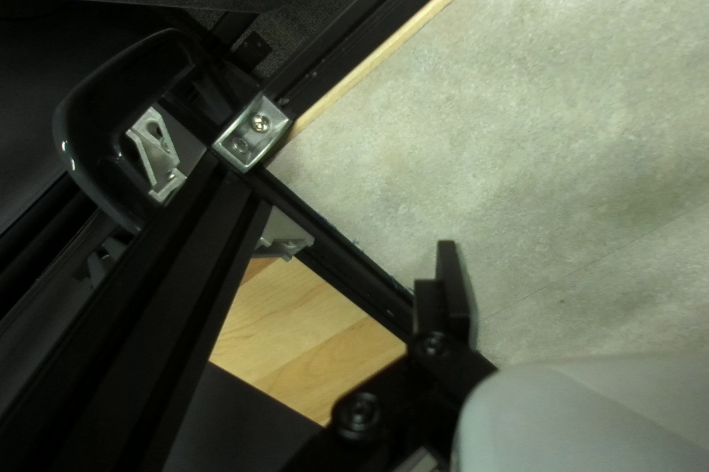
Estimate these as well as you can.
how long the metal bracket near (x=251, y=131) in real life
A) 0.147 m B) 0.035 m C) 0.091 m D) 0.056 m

B

